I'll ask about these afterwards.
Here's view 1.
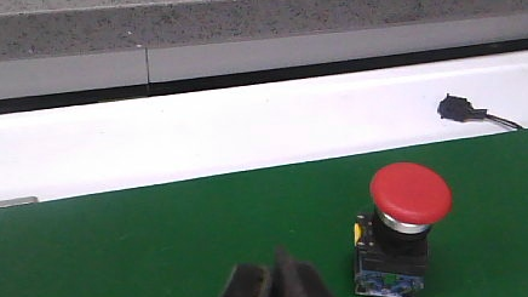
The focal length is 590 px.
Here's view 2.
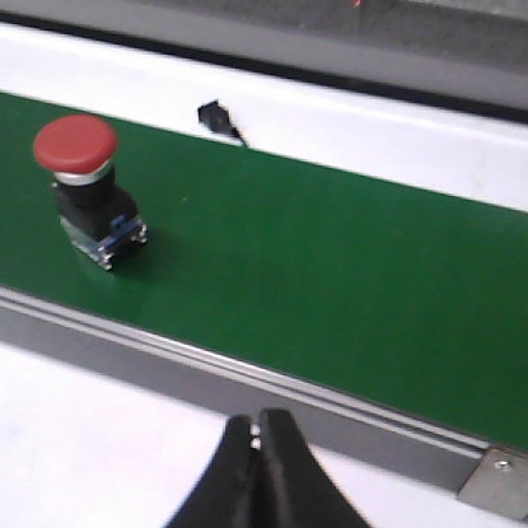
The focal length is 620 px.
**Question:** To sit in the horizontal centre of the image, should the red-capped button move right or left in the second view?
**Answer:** right

